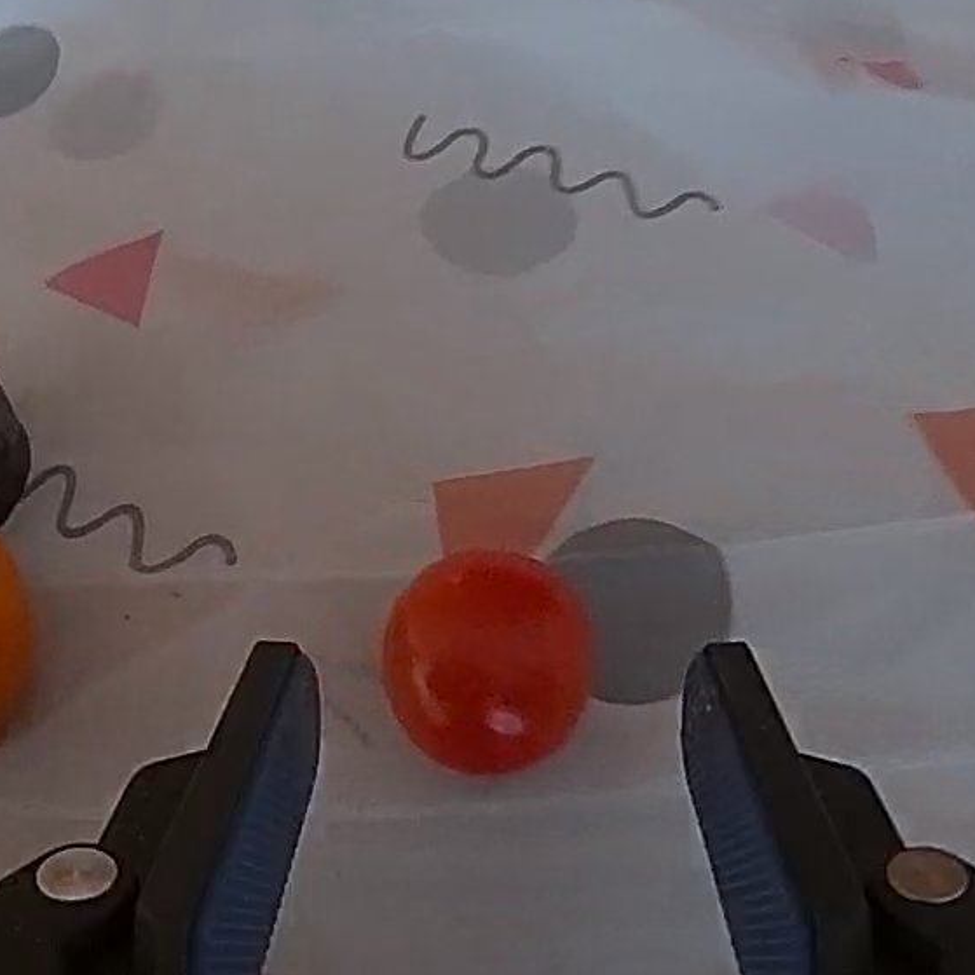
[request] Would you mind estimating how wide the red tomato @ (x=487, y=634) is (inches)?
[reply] Maybe 1.1 inches.
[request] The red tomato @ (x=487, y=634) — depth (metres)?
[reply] The red tomato @ (x=487, y=634) sits about 0.138 metres away.
